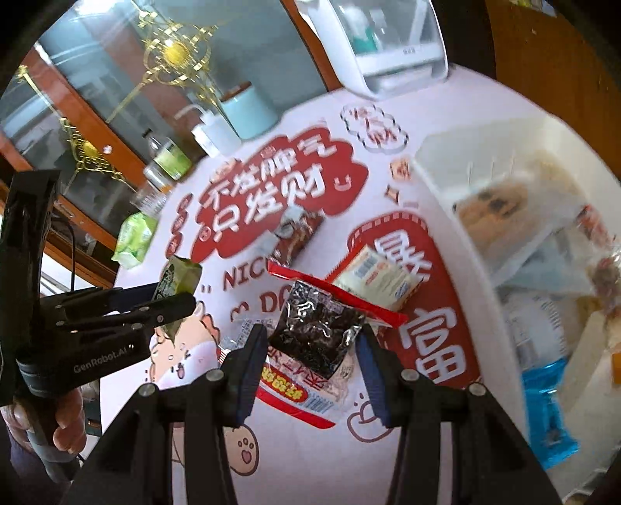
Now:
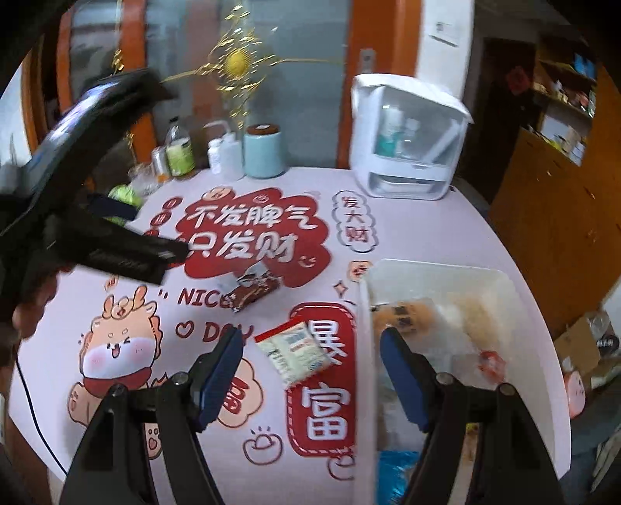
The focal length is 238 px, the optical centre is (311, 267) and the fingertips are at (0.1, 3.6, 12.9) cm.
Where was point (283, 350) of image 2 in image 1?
[356, 287]
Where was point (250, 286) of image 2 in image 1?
[292, 235]
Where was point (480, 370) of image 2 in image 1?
[584, 231]
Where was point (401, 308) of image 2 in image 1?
[484, 192]
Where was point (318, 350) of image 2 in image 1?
[397, 271]
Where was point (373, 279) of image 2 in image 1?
[427, 163]
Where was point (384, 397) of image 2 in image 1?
[499, 301]
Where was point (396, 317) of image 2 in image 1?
[484, 203]
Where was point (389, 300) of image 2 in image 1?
[458, 186]
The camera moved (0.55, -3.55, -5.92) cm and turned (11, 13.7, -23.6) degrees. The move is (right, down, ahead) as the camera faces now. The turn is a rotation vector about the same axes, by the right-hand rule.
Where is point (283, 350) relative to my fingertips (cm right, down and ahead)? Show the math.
In image 1: (356, 287)
Lens distortion: too large to triangulate
Depth by eye ≈ 27.6 cm
Right of the camera ≈ -3.3 cm
Down from the camera ≈ 10.1 cm
From the fingertips = (right, down, depth) − fingertips = (-3.3, 10.1, 27.6) − (0.1, 3.6, 12.9) = (-3.4, 6.5, 14.7) cm
Between the fingers? no
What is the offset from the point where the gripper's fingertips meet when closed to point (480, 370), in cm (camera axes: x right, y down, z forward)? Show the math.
In image 1: (584, 231)
Lens distortion: too large to triangulate
Depth by eye ≈ 21.6 cm
Right of the camera ≈ 20.7 cm
Down from the camera ≈ 12.6 cm
From the fingertips = (right, down, depth) − fingertips = (20.7, 12.6, 21.6) − (0.1, 3.6, 12.9) = (20.6, 9.0, 8.7) cm
Between the fingers? no
